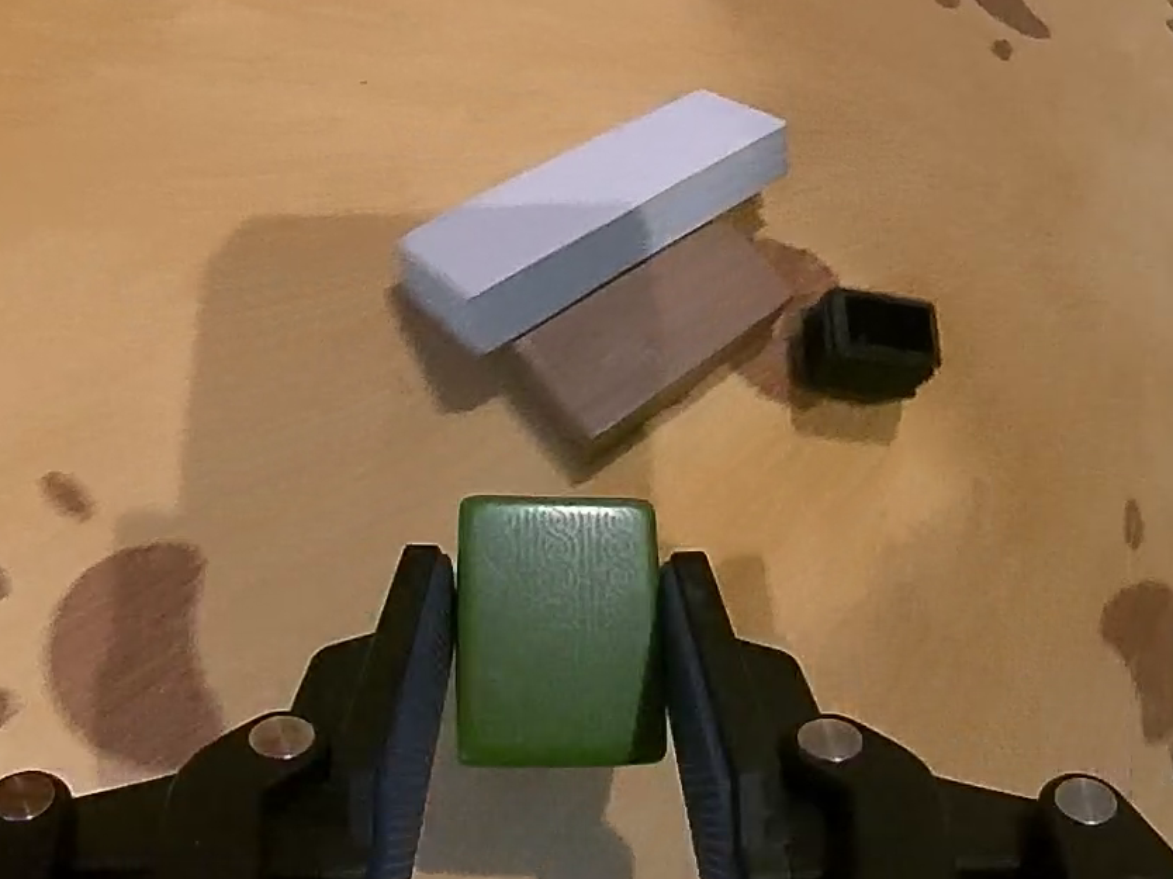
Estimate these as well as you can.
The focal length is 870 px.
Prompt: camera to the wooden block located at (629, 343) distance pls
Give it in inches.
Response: 6.9 inches

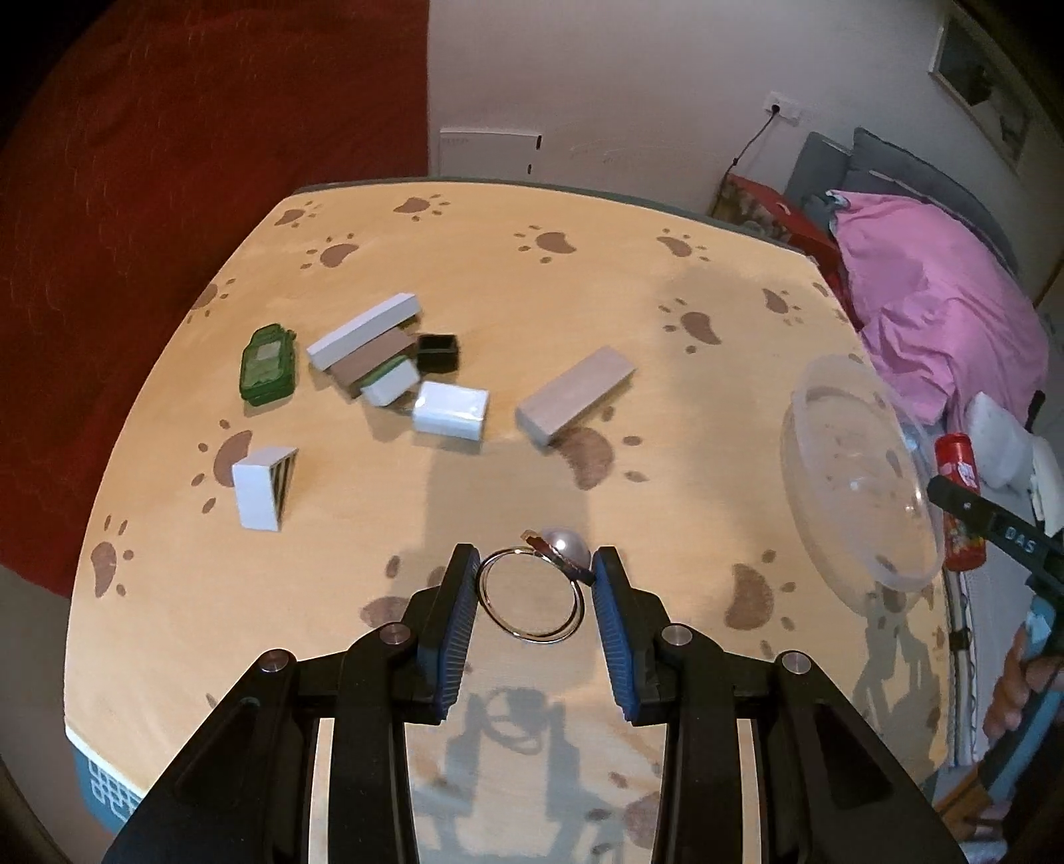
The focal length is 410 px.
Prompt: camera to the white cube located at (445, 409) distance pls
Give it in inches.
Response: 9.5 inches

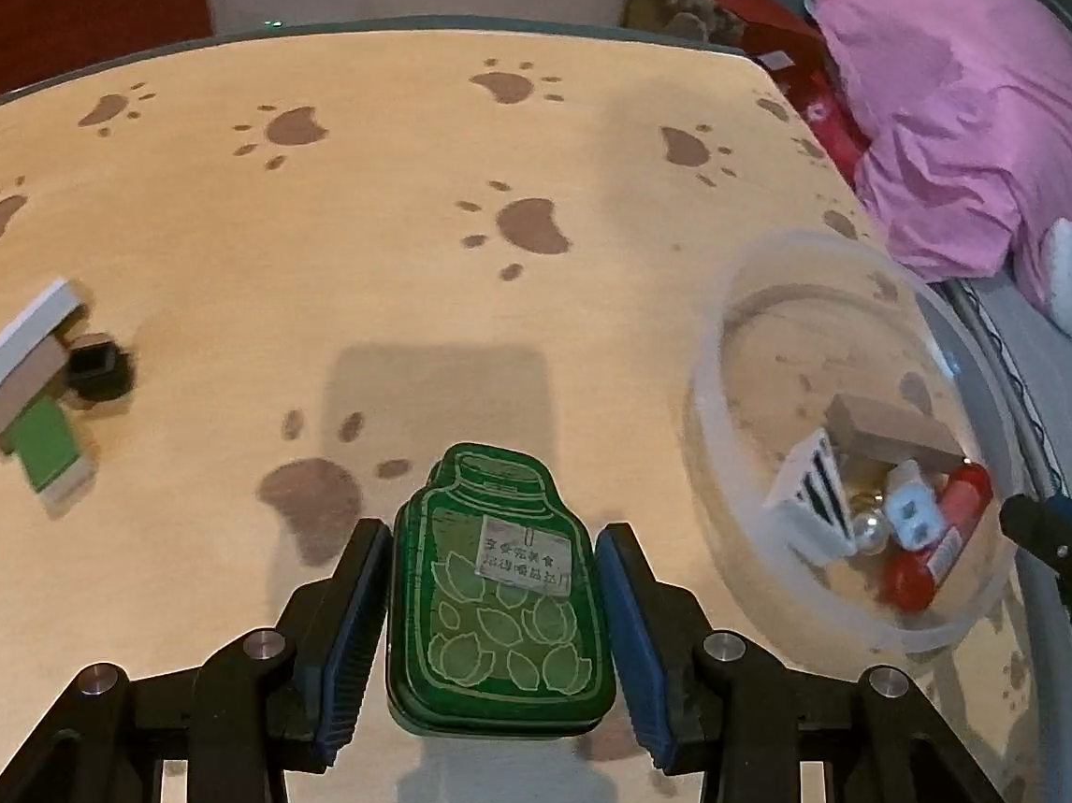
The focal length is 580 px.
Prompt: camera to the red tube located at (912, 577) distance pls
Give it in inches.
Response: 7.8 inches

